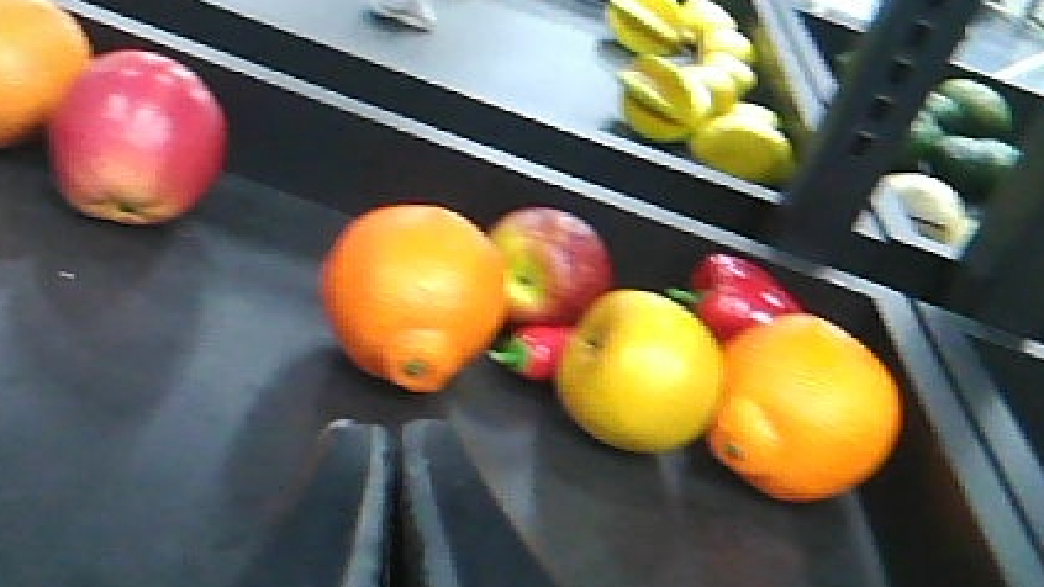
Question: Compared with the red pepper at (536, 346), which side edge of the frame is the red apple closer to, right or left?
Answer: Left.

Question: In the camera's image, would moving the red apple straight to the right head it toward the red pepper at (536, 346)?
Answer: Yes.

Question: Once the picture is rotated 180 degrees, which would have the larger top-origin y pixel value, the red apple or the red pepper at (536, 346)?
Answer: The red apple.

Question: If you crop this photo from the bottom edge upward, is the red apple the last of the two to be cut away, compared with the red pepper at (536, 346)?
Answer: Yes.

